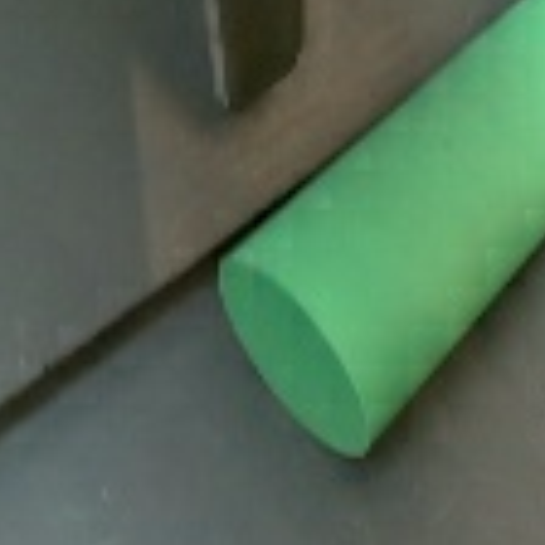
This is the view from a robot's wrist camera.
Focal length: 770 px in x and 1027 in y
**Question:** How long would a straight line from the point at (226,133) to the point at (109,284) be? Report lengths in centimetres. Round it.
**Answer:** 4 centimetres

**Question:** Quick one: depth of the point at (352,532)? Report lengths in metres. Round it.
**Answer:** 0.15 metres

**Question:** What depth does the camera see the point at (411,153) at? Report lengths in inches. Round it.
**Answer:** 6 inches

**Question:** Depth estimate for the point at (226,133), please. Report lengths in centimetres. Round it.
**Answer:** 18 centimetres

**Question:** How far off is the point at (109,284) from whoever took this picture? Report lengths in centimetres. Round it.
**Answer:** 17 centimetres

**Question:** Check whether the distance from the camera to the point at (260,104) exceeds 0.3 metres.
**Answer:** No

